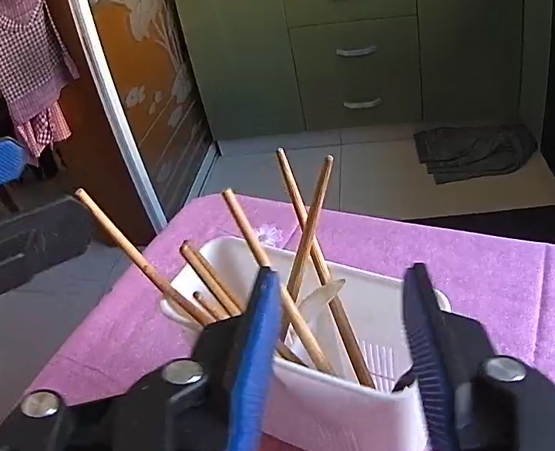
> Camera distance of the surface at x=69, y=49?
1.169 meters
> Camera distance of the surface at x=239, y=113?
1.884 meters
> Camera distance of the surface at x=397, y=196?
1.620 meters
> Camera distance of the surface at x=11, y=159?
0.177 meters
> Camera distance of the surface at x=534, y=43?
1.374 meters
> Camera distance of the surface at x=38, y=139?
1.290 meters
